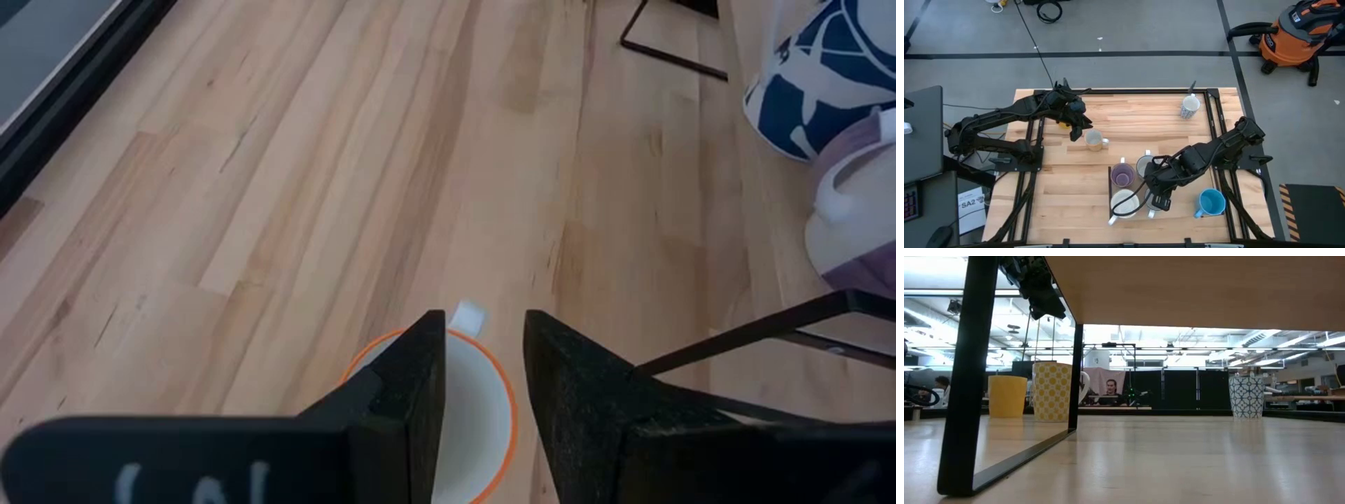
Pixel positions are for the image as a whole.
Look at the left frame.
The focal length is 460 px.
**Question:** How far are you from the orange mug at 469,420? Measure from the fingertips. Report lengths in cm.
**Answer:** 12.3 cm

